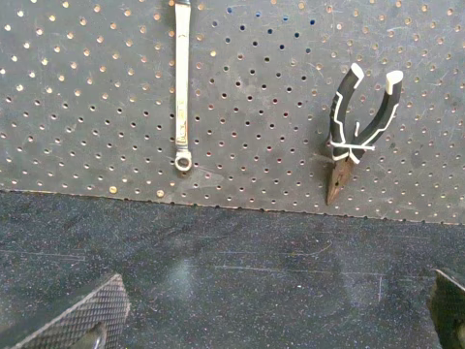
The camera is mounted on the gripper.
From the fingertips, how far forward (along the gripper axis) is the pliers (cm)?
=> 22.5 centimeters in the pointing direction.
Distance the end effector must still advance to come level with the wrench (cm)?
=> Estimated 23.5 centimeters.
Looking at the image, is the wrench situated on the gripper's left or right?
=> From what I can see, left.
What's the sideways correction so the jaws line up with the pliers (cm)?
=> Roughly 6.3 centimeters right.
